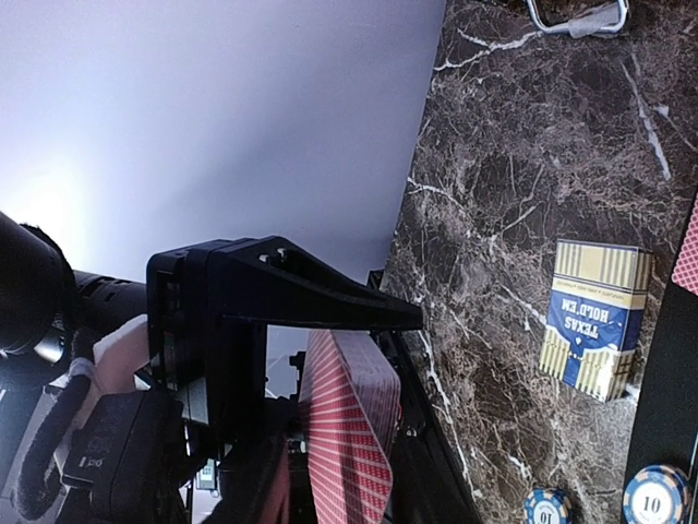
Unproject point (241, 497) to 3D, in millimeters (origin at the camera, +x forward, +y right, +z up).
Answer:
(63, -19, -47)

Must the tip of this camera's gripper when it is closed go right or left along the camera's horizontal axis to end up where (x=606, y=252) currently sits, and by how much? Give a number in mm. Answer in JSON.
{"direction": "right", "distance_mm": 154}

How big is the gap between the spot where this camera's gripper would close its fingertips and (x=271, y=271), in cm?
6.3

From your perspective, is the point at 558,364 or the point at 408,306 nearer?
the point at 408,306

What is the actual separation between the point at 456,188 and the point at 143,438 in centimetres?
38.0

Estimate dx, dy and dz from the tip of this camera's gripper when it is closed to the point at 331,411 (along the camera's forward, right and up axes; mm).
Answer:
(21, -3, 4)

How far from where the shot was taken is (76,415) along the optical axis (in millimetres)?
74

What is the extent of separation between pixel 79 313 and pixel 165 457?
4.10 inches

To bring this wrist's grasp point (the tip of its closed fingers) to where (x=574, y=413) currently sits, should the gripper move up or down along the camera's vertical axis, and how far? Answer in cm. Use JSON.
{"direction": "down", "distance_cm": 5.1}

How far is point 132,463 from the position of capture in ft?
0.217

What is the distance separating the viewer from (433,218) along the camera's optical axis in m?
0.442

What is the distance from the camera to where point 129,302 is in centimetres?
14.9

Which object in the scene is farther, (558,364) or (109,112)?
(109,112)

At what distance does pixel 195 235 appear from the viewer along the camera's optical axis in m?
0.554

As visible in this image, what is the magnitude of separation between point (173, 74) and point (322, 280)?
1.426 feet

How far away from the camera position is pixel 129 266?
0.557 m

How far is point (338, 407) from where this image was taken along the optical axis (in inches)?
4.19

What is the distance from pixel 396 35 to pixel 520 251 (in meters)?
0.364

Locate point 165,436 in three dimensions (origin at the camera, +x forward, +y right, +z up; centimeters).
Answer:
(8.2, -4.5, -4.5)

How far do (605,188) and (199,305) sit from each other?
9.55 inches

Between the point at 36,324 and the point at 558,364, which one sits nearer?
the point at 36,324

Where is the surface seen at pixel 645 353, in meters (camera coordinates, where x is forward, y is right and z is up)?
(0.161, 0.176, -0.052)

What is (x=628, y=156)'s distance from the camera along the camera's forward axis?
0.177 meters

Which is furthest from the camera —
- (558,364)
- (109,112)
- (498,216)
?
(109,112)

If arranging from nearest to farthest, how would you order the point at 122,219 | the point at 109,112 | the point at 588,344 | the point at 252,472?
the point at 252,472 < the point at 588,344 < the point at 109,112 < the point at 122,219

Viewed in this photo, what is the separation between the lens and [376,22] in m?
0.445

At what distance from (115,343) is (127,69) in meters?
0.476
